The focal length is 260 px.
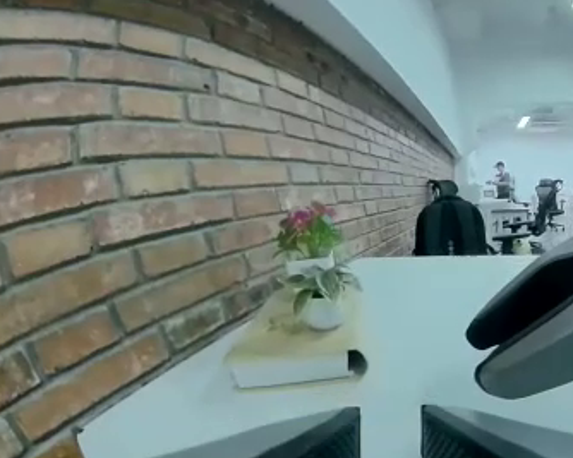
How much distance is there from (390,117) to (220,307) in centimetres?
116.4

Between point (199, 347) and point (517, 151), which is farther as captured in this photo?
point (517, 151)

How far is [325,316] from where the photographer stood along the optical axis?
0.886ft

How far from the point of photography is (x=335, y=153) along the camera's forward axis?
0.787 meters

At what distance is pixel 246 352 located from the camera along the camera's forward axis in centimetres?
27.5

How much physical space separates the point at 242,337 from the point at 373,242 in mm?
733

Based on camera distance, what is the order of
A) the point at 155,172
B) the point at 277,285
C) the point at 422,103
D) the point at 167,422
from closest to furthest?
the point at 167,422 < the point at 155,172 < the point at 277,285 < the point at 422,103

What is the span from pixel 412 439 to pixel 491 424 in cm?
14.5

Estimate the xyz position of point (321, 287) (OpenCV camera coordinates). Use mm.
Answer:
(33, 57, 251)

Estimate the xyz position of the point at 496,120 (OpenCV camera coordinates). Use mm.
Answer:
(3211, -2003, 3277)

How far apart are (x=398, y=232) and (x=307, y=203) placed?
27.15 inches

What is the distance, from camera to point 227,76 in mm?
516

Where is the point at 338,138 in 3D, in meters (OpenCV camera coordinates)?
(0.150, -0.289, 0.810)

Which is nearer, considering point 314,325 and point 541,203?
point 314,325

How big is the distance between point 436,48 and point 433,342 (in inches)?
101.02

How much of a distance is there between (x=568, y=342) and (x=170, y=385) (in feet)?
1.373

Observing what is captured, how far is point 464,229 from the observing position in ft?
2.986

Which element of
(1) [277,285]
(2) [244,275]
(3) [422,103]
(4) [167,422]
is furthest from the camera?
(3) [422,103]

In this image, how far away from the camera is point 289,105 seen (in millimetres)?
648

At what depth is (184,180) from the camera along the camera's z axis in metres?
0.443

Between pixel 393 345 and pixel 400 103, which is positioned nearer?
pixel 393 345

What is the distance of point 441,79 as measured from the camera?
188.9 centimetres

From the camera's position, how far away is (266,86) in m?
0.594
